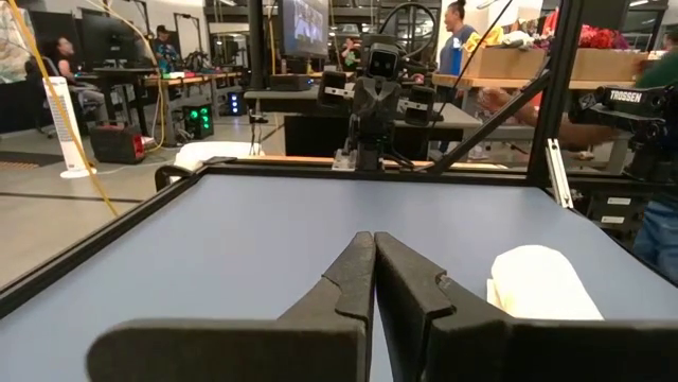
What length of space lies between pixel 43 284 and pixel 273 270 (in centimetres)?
25.2

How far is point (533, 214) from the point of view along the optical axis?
0.621 metres

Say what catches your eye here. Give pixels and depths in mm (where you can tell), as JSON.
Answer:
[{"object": "towel", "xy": [540, 281], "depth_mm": 326}, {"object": "person", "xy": [456, 31]}]

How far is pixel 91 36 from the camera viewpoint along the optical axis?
3.418 meters

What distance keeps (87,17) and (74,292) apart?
164.69 inches

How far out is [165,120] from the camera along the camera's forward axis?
404.2 centimetres

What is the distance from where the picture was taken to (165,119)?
4042mm

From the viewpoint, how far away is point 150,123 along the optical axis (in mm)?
4082

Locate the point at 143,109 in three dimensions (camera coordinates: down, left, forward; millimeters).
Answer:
(-973, 2262, 3882)

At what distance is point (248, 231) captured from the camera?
1.709 ft

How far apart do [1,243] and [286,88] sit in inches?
88.47

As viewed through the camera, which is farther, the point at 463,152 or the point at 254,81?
the point at 254,81

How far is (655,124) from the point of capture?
0.651 m

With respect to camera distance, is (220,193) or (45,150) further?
(45,150)

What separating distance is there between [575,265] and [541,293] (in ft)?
0.704

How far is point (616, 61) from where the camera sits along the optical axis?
70.50 inches

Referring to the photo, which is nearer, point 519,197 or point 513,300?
point 513,300

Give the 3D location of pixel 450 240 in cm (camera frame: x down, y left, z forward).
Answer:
(6.9, -16.6, 52.3)
